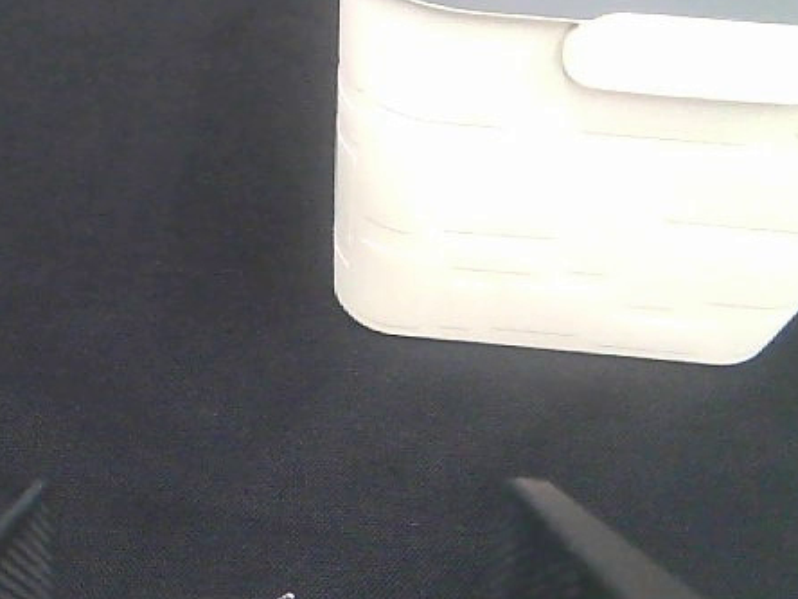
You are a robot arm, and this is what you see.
Input: In this wrist-cam shot, is the white bin at (576, 182) on the left or the right side of the fingers?
Options: left | right
Output: right
